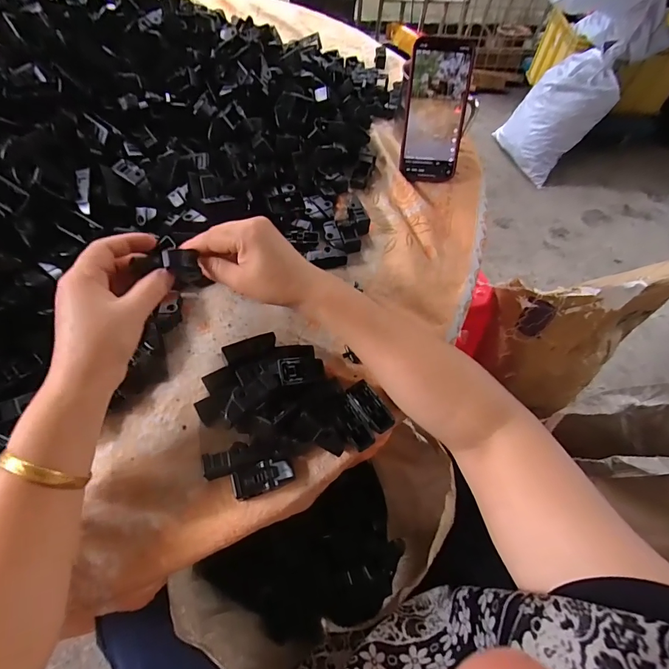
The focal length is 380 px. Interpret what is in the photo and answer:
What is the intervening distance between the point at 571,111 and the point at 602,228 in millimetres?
380

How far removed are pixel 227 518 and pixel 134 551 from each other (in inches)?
2.72

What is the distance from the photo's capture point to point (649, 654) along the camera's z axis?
0.593 feet

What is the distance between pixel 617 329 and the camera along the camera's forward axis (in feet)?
2.46

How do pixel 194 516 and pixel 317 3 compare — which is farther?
pixel 317 3

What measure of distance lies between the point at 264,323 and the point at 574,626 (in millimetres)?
323

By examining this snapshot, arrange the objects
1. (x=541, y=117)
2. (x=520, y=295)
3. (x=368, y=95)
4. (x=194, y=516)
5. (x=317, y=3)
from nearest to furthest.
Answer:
(x=194, y=516)
(x=368, y=95)
(x=520, y=295)
(x=541, y=117)
(x=317, y=3)

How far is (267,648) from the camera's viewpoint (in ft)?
1.50

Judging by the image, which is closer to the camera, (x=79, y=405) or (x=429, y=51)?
(x=79, y=405)

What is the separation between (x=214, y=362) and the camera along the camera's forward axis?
14.50 inches

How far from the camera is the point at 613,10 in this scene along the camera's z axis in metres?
1.06

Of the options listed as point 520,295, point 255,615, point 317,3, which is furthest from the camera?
point 317,3

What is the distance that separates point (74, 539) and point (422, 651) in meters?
0.29

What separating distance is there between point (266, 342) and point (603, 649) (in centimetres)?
29.2

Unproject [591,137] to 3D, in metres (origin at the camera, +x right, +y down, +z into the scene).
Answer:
(0.830, -0.638, 1.230)

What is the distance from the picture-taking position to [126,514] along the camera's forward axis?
0.29 meters

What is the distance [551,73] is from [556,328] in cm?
103.7

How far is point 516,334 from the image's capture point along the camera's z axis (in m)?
0.70

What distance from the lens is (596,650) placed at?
7.72 inches

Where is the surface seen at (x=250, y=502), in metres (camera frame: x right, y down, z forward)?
(-0.068, 0.135, 0.306)

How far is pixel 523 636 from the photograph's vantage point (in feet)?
0.74

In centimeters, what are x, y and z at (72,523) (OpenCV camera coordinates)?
(-17.7, 12.7, 25.7)

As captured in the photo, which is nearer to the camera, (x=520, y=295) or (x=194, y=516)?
(x=194, y=516)
